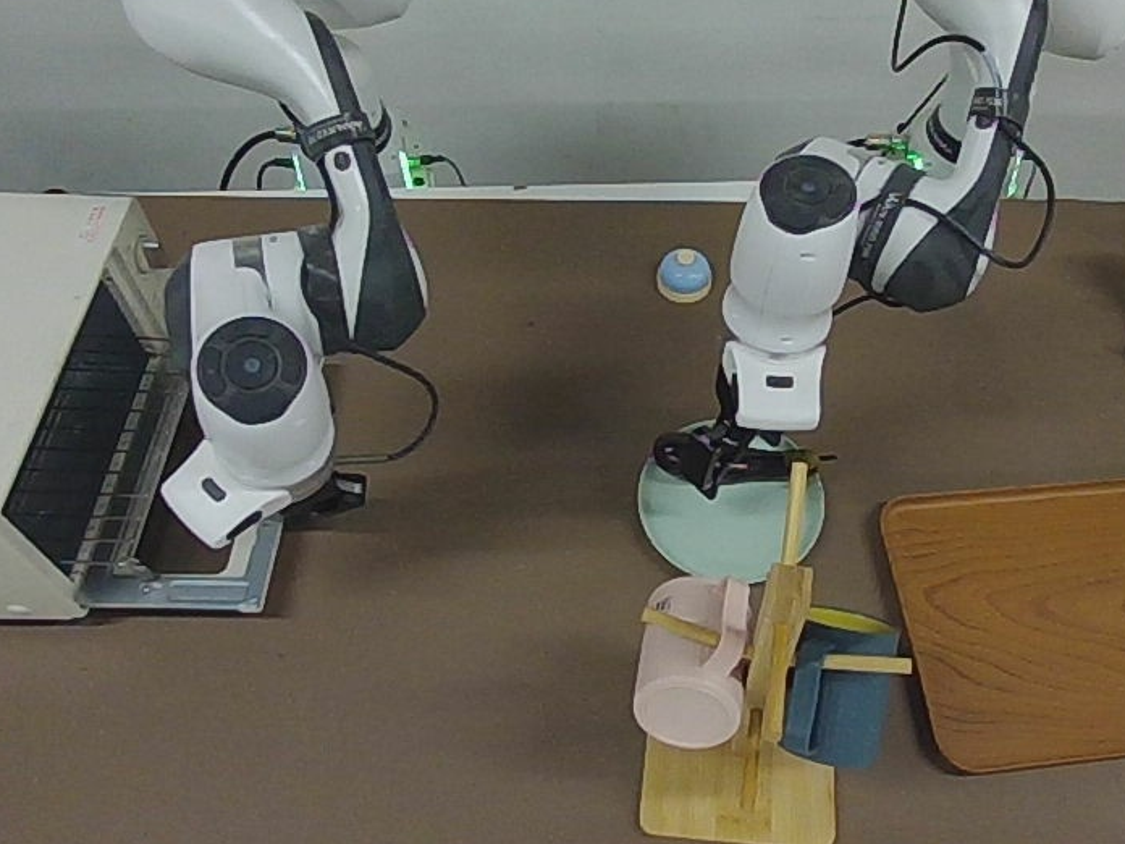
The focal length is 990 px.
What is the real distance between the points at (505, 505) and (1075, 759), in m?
0.565
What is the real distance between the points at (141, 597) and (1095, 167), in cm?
191.2
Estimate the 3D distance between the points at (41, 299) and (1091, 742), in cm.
99.1
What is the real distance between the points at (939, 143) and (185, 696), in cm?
108.8
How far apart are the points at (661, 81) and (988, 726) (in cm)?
134.5
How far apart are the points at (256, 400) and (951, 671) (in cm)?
63.0
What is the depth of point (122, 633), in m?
0.906
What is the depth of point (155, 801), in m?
0.823
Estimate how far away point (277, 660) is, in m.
0.897
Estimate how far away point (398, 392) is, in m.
1.071
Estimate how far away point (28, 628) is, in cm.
90.1
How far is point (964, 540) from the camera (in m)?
0.968
